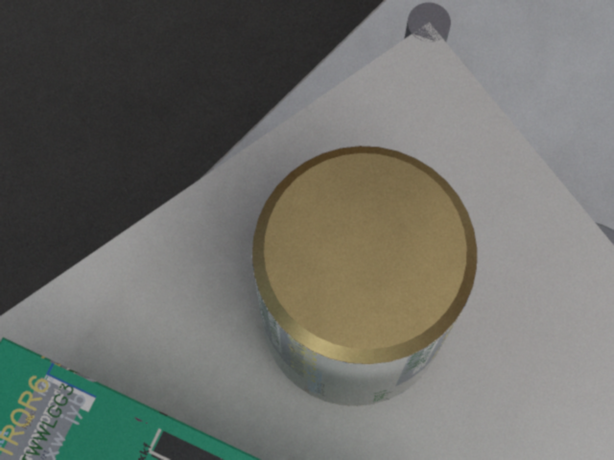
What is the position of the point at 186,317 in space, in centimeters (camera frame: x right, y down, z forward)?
(-4.9, 3.6, 51.4)

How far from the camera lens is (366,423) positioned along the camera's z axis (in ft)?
1.648

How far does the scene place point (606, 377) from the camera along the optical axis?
507mm

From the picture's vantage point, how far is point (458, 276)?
1.330ft

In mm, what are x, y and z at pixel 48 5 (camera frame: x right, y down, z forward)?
(-370, -322, 1794)

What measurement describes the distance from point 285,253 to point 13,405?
10.3 cm

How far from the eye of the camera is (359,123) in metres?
0.537

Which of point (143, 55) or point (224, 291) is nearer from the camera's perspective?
point (224, 291)

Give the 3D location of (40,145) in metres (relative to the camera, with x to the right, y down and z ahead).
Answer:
(-0.369, -0.118, 1.737)

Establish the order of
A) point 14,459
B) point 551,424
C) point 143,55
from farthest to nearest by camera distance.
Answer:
point 143,55
point 551,424
point 14,459

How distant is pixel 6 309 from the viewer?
1675 mm

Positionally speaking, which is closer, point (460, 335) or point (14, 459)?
point (14, 459)

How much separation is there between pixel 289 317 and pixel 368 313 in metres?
0.026

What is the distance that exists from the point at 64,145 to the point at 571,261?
1302 millimetres

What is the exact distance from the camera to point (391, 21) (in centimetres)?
97.8

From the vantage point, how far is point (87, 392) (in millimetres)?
416

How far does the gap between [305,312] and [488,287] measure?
0.452 feet

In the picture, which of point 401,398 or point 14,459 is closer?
point 14,459

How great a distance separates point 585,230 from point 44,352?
0.229 m

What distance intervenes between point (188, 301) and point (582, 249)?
0.165m

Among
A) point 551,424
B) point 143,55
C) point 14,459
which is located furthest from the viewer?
point 143,55

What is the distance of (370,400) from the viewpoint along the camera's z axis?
19.15 inches

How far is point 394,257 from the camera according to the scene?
407 mm
